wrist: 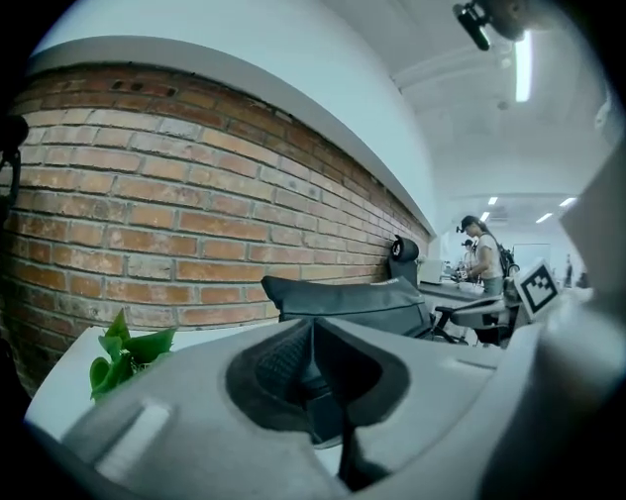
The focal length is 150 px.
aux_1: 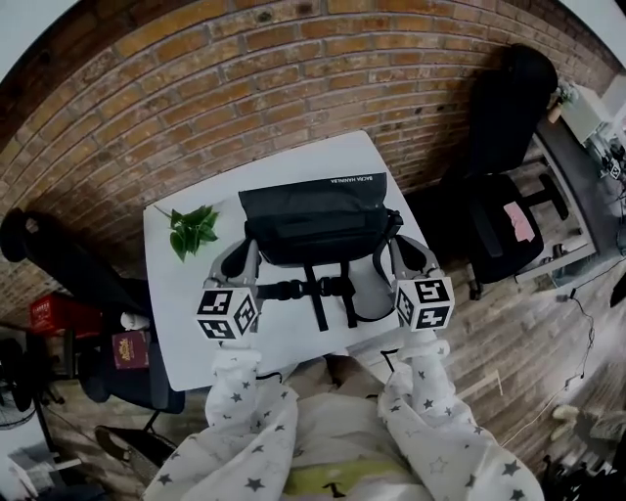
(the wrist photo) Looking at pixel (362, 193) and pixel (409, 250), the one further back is pixel (409, 250).
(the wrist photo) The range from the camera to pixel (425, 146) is 145.4 centimeters.
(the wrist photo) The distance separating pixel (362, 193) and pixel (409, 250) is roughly 49.0 centimeters.
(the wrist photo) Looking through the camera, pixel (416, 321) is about 20.9 centimeters away.
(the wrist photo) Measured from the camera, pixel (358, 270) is 73.2 centimeters away.
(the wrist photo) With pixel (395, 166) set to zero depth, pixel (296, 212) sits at -20.9 centimeters.
